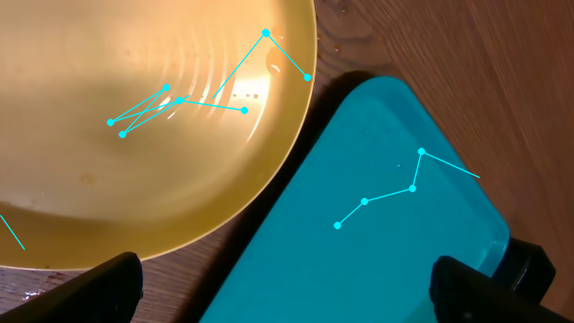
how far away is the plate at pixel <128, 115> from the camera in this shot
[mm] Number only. 147
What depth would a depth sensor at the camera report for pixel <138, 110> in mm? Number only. 149
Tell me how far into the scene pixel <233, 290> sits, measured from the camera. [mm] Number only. 212
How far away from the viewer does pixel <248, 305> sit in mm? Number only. 224
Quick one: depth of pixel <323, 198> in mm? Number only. 231
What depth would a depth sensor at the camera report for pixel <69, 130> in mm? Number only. 136
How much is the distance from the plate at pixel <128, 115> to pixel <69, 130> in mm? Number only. 26
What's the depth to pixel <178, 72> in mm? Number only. 153
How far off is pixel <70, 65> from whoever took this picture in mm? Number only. 130
